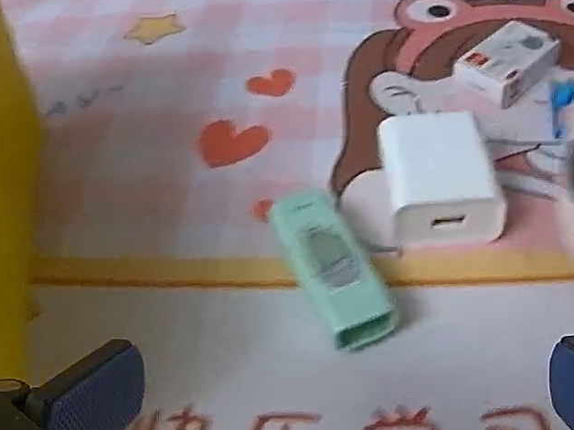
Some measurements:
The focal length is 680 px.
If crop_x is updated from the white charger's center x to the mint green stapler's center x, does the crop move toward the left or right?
left
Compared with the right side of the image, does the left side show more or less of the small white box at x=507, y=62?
less
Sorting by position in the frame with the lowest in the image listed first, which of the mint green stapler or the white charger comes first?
the mint green stapler
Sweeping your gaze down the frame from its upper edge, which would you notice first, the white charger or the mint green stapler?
the white charger
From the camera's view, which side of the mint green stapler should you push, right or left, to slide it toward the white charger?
left
